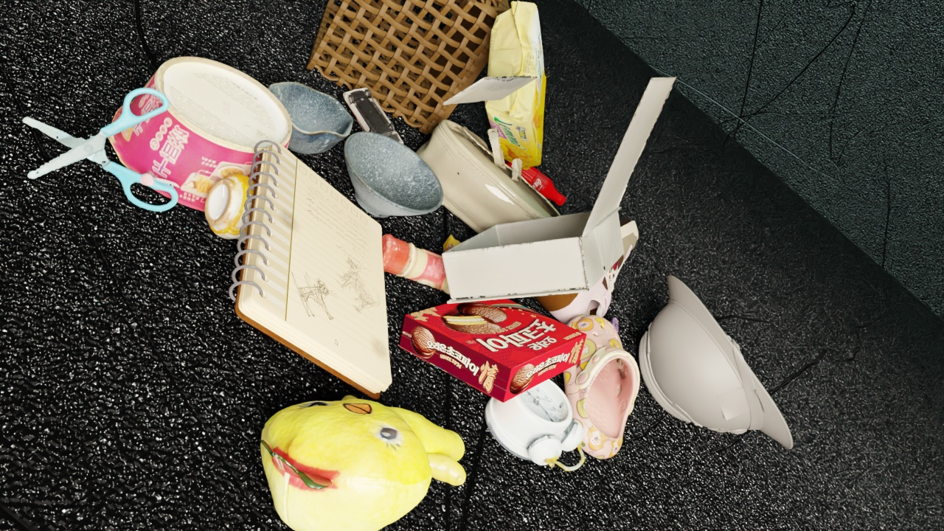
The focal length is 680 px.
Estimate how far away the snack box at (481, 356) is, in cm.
71.8
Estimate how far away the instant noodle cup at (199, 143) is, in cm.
69.7
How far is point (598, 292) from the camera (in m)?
0.93
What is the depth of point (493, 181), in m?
0.91
